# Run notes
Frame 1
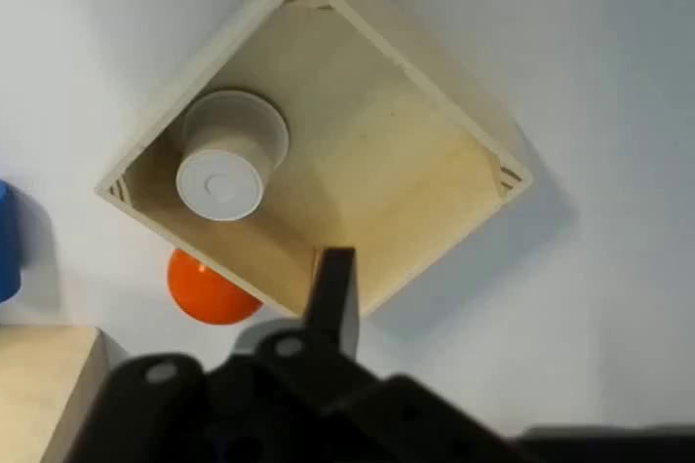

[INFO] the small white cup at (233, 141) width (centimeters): 4.4
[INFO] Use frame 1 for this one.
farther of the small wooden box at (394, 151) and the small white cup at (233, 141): small wooden box
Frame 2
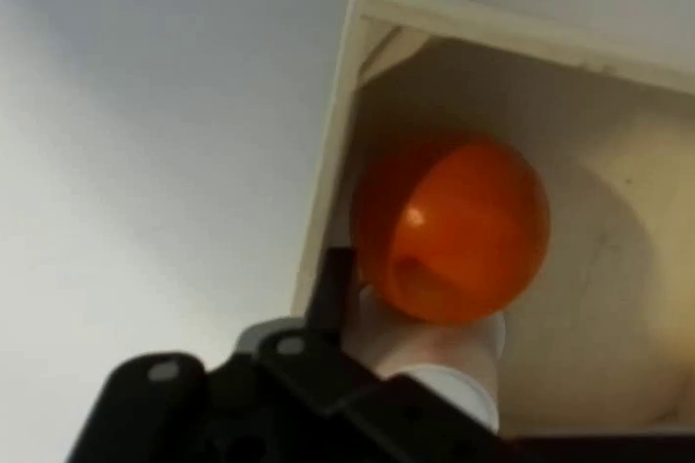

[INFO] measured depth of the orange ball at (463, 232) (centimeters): 16.4
